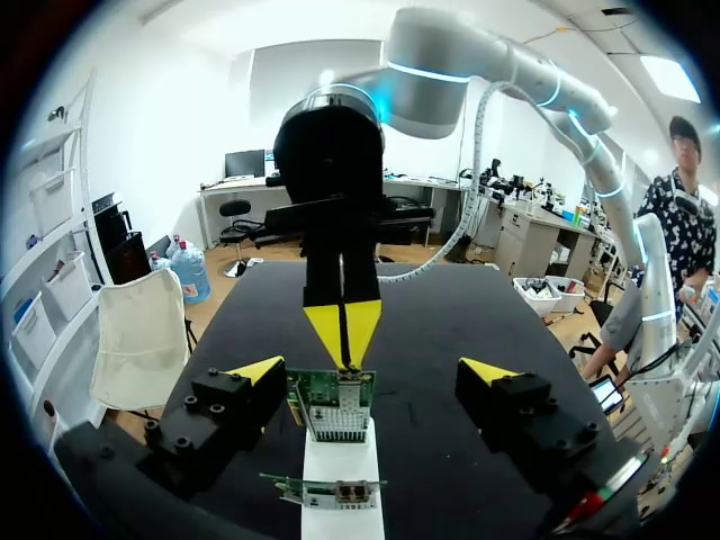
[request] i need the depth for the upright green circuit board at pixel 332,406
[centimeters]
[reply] 16.5
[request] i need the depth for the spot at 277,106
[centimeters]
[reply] 221.2
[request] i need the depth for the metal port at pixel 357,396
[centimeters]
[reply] 15.8
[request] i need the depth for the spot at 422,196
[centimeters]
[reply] 258.8
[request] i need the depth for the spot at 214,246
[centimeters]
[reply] 245.1
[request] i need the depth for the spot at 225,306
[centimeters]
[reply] 41.6
